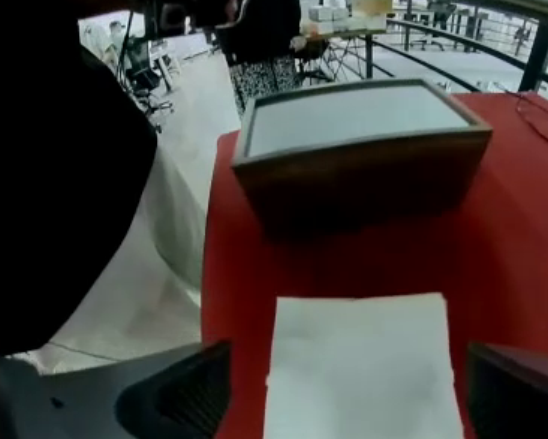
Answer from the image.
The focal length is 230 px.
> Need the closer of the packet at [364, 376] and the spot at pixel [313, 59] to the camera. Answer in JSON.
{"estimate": "packet at [364, 376]"}
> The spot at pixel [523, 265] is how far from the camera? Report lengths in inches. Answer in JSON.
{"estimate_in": 4.8}
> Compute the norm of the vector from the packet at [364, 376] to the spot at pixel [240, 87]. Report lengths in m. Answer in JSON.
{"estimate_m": 1.364}
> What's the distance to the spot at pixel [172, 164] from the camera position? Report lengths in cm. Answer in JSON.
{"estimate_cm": 39.1}
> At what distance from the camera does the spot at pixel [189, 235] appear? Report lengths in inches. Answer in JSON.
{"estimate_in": 17.0}
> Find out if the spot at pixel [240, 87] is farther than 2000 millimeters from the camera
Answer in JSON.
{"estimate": false}
